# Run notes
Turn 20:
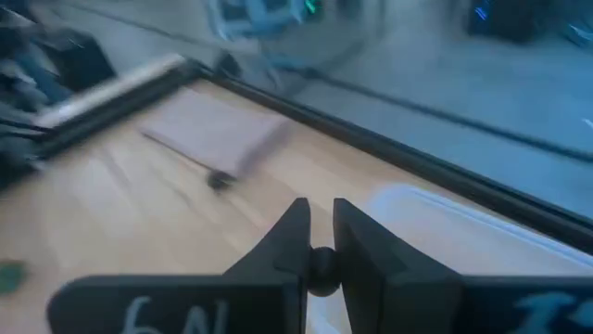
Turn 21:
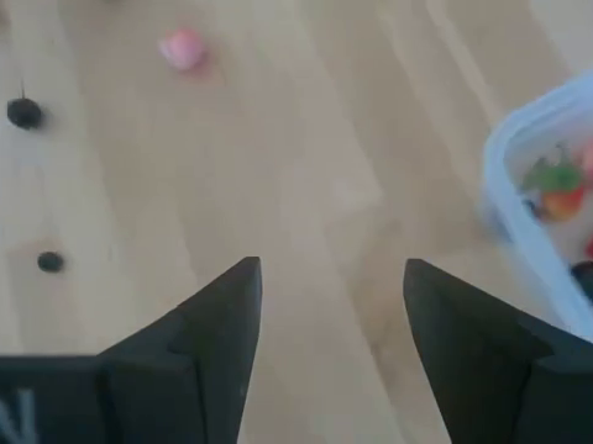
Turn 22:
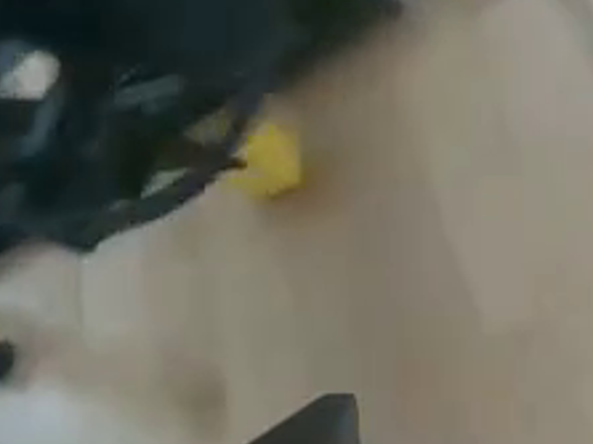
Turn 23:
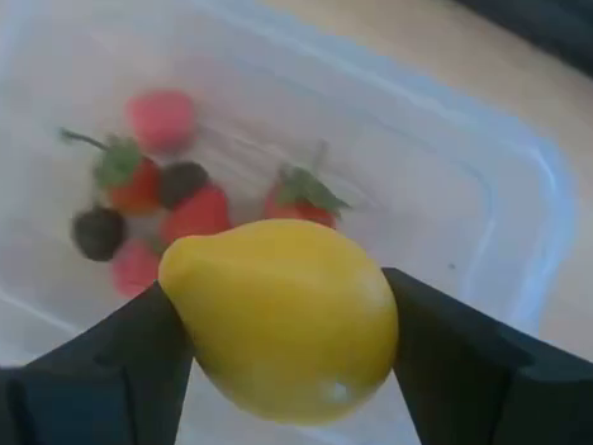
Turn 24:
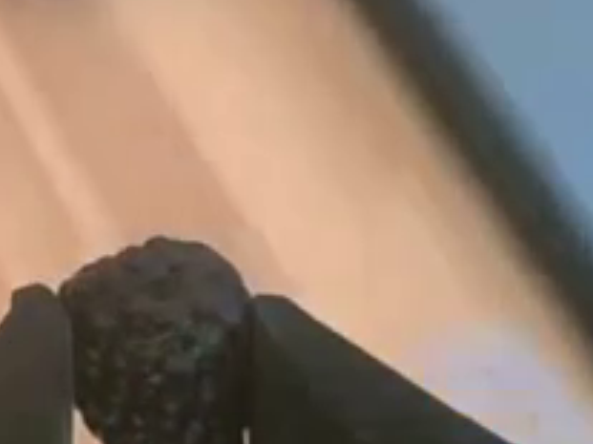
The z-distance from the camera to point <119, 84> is 36.2 cm.
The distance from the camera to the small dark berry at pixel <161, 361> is 10.3 cm.
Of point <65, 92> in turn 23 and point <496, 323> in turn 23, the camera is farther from point <65, 92> in turn 23.
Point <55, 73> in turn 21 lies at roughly 33.2 cm from the camera.
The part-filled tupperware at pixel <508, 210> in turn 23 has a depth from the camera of 20.7 cm.
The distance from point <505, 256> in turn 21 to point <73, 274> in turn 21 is 29.7 cm.
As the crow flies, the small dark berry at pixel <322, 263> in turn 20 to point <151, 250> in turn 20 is 28.3 cm.
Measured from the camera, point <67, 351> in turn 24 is 8.6 cm away.
